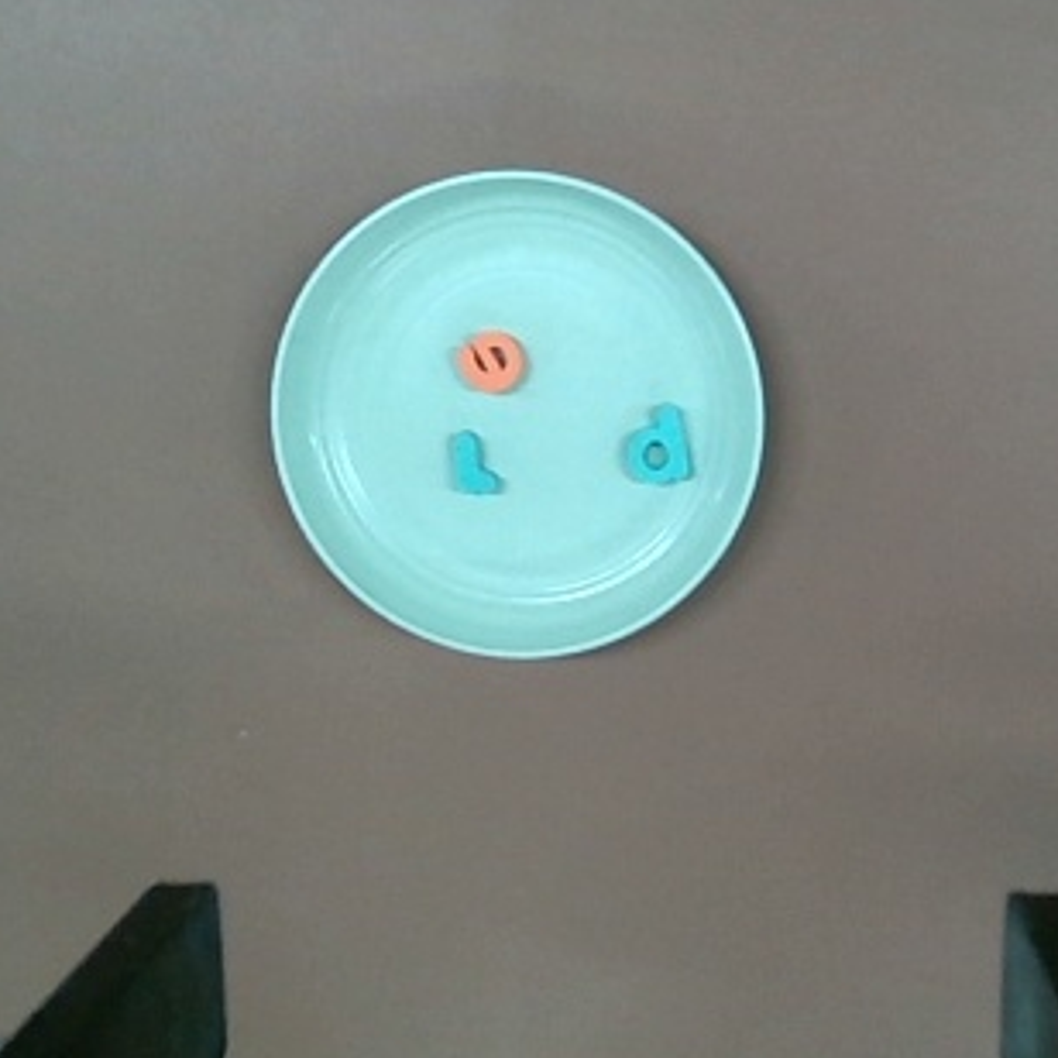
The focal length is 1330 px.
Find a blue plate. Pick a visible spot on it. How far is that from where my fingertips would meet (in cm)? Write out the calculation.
Where the fingertips would meet: at (625, 922), depth ≈ 16.4 cm
Blue plate: at (541, 516), depth ≈ 56.3 cm
Ahead = object depth - fingertip depth = 56.3 - 16.4 = 39.9 cm
Right of the fingertips ≈ -6.2 cm
Down from the fingertips ≈ -2.6 cm
Total distance = sqrt(ahead^2 + right^2 + down^2) = sqrt(39.9^2 + (-6.2)^2 + (-2.6)^2) = 40.5 cm
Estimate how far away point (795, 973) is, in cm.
59.6
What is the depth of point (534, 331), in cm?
55.2
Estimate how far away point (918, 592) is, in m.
0.569
